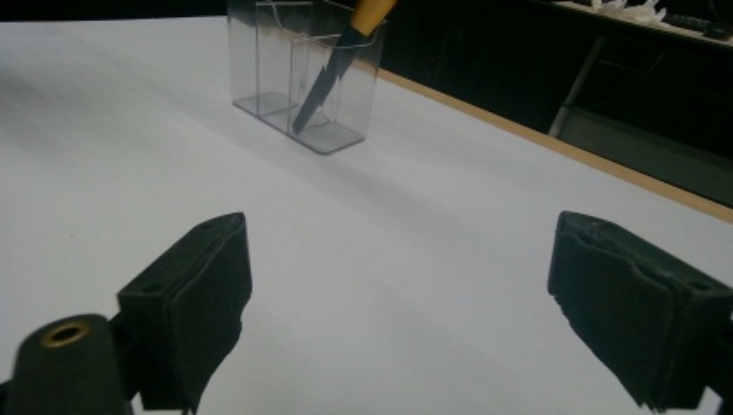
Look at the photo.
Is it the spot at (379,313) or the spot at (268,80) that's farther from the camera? spot at (268,80)
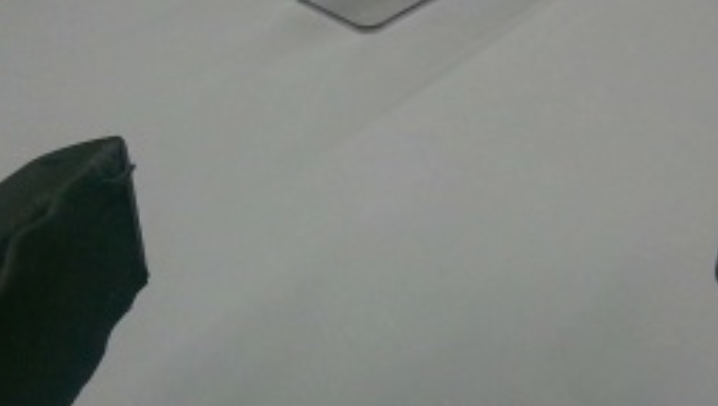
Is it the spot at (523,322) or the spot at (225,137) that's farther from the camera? spot at (225,137)
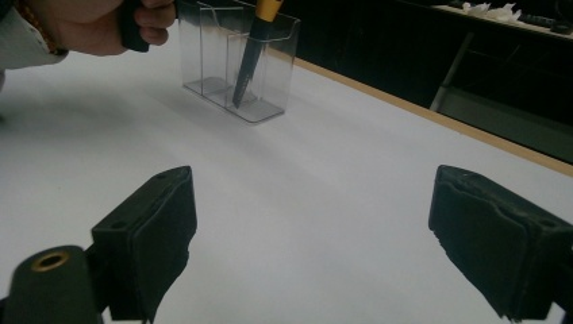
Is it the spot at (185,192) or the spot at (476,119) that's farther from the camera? spot at (476,119)
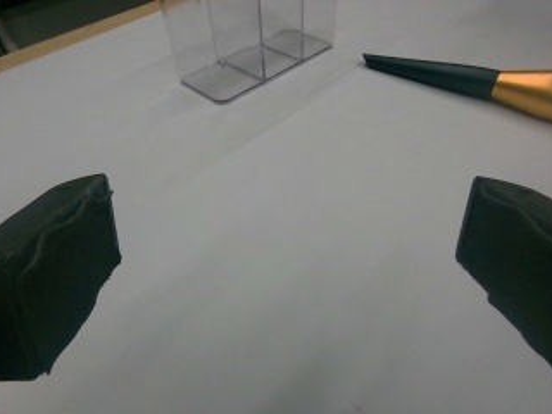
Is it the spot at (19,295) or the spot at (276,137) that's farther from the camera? spot at (276,137)
